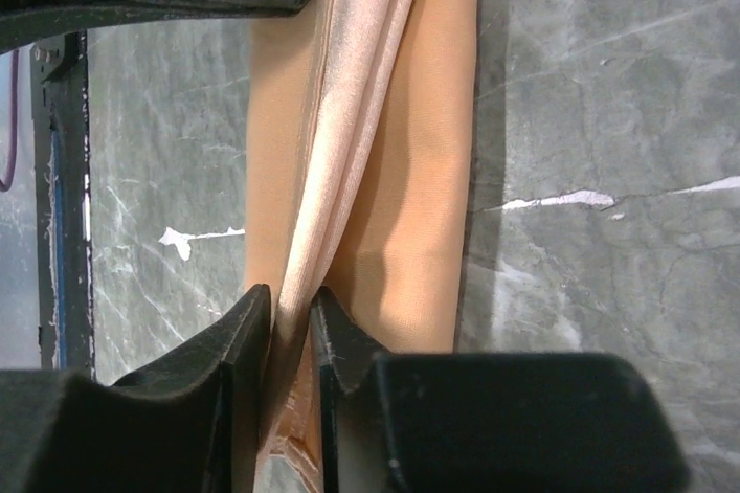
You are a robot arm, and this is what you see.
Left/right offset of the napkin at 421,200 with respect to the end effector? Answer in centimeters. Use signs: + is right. 3.6
